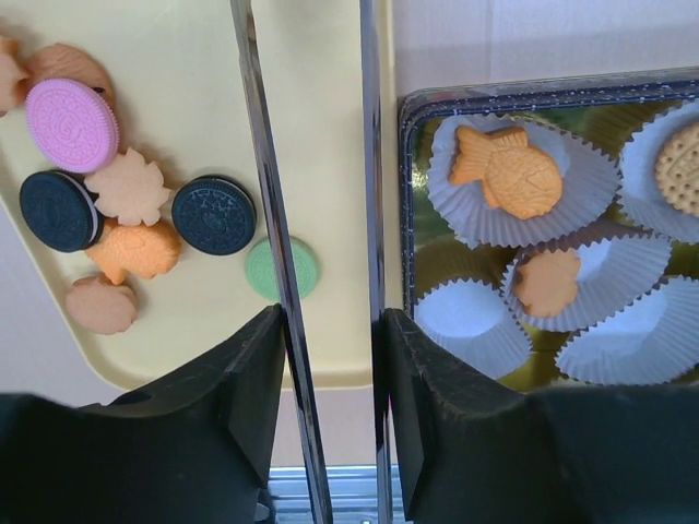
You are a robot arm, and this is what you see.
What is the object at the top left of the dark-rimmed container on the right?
It is a fish-shaped, orange-brown cookie sitting in a white paper cup.
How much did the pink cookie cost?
I can't tell the price of the pink cookie from the photo.
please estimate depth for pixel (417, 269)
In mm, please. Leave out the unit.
233
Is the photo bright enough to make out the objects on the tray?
Yes, the lighting is bright enough to see the objects on the tray clearly.
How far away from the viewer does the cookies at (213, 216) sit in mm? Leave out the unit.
235
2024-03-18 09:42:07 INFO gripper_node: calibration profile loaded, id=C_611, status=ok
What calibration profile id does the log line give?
The log line gives the calibration profile id as C_611.
